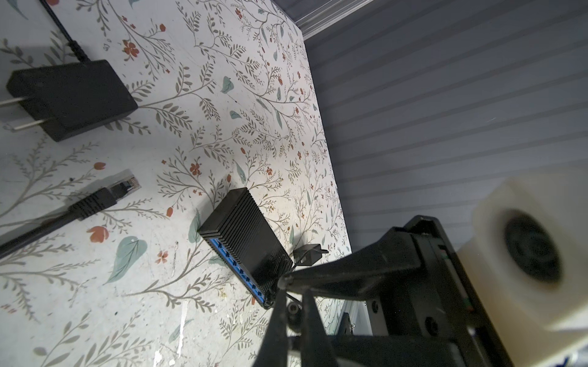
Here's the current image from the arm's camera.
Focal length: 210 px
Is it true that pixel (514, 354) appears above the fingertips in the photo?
no

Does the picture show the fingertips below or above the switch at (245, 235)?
below

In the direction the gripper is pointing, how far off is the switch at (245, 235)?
0.128 m

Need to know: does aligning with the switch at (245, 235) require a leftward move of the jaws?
yes

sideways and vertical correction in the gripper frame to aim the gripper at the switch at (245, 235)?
left 0.054 m, then down 0.069 m

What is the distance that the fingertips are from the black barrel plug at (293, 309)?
0.006 m

